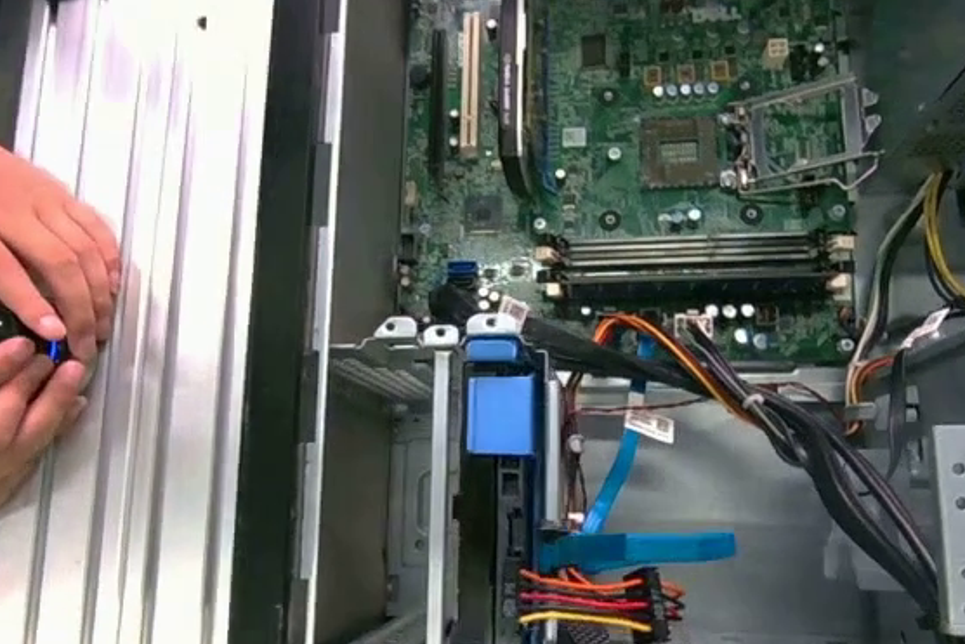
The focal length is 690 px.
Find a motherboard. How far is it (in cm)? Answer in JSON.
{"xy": [632, 144], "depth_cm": 39.2}
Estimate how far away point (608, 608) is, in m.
0.23
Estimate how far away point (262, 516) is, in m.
0.23
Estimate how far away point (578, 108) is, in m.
0.40
